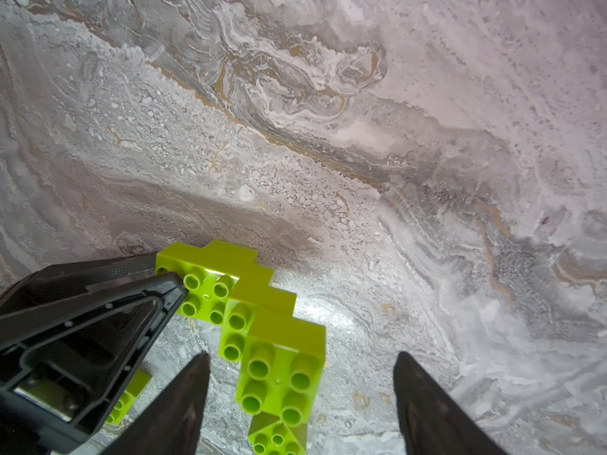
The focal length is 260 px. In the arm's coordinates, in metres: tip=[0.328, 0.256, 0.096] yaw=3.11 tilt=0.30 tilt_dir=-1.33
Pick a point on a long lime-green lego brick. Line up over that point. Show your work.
Long lime-green lego brick: at (273, 438)
Where the gripper would land: (299, 365)
Offset right in the image ~ -0.022 m
Offset up in the image ~ -0.103 m
Image right, in the arm's axes = (cos(yaw), sin(yaw)) = (cos(3.11), sin(3.11)) = (-1.000, 0.032)
Image up, in the arm's axes = (-sin(yaw), cos(yaw)) = (-0.032, -1.000)
Move = offset right * image right + offset up * image up = -0.022 * (-1.000, 0.032) + (-0.103) * (-0.032, -1.000) = (0.025, 0.102) m
New position = tip + move = (0.328, 0.256) + (0.025, 0.102) = (0.353, 0.358) m
Length of the move = sqrt(0.025**2 + 0.102**2) = 0.105 m
Lined up to begin with (within 0.02 m)? 0.105 >= 0.02, so no
